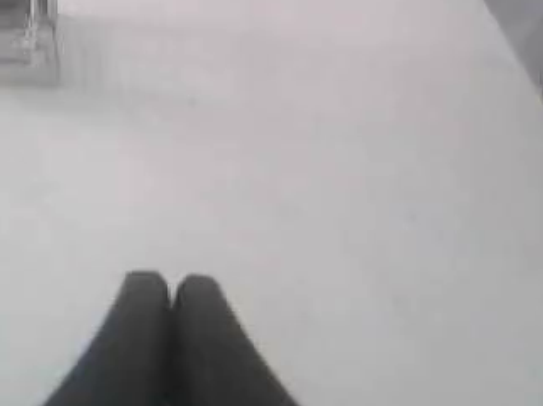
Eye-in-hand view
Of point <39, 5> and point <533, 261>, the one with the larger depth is point <39, 5>.
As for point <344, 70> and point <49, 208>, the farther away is point <344, 70>.
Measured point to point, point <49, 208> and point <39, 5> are 20.1 centimeters apart.
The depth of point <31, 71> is 47.0 centimeters.
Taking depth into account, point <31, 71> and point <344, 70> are 19.4 centimeters apart.
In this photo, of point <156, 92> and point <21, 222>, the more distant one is point <156, 92>.
